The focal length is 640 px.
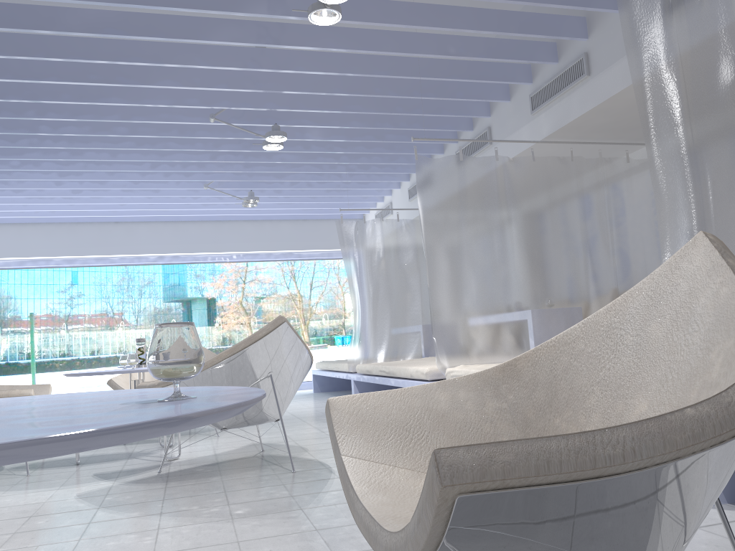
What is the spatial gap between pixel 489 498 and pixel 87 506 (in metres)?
2.45

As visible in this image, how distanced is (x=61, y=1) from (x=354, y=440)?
3.05 m

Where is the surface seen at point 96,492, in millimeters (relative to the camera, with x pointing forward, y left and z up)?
(2896, 1233, -988)

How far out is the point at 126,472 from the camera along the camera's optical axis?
3365 mm

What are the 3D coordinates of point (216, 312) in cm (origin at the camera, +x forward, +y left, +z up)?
(1051, 249, -61)

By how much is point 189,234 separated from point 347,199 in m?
2.30

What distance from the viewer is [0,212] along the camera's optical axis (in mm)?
7856

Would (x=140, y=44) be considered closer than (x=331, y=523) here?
No

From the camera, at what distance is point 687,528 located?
2.76 feet

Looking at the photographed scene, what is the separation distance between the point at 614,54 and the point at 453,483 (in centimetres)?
388

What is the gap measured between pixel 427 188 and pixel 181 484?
246 cm

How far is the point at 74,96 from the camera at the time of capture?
4575 millimetres

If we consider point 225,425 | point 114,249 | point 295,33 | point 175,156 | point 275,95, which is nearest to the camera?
point 225,425

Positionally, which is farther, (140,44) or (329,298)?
(329,298)

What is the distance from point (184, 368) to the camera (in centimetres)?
74

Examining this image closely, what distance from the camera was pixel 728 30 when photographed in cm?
231

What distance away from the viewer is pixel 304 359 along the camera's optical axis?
3388 mm

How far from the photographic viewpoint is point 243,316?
34.8 ft

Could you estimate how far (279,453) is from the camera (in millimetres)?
3655

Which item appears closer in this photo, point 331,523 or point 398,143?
point 331,523

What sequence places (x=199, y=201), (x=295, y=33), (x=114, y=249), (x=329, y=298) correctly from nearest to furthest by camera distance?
(x=295, y=33)
(x=199, y=201)
(x=114, y=249)
(x=329, y=298)

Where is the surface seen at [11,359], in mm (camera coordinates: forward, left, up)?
(9616, 5384, -1274)

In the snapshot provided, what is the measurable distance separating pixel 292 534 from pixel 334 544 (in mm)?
195
